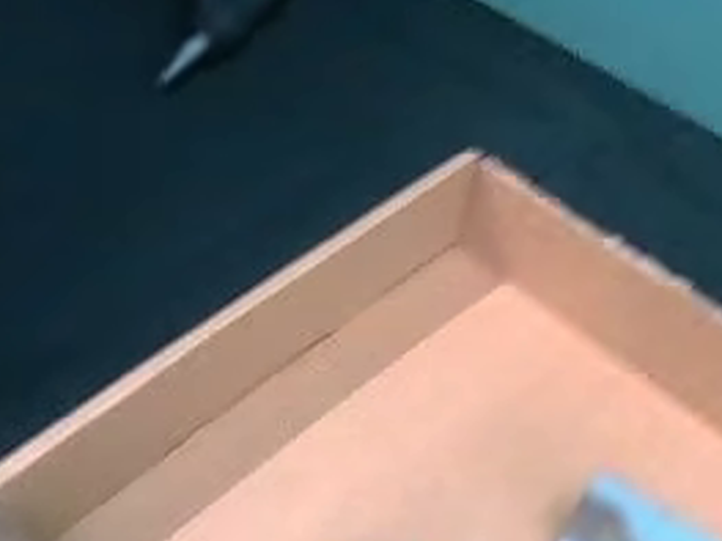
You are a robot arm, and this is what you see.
| the surface at (141, 166) depth (from camera) (inches) | 16 |
| box pixel | (201, 416) |
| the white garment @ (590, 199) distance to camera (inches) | can't see any white garment |
